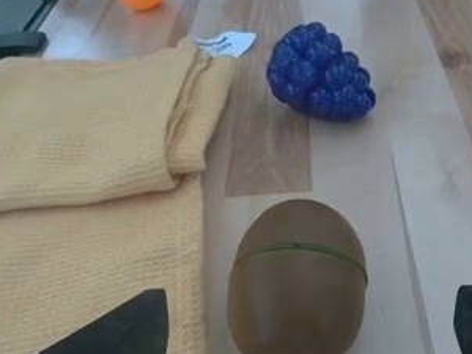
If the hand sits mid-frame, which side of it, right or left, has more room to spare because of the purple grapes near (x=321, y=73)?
left

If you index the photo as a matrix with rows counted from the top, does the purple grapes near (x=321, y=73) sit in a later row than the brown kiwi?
no

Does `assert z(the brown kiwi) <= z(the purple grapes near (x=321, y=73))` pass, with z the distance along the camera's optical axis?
yes

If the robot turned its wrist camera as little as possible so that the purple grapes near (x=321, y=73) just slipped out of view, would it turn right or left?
left

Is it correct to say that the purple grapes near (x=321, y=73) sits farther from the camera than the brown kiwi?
yes

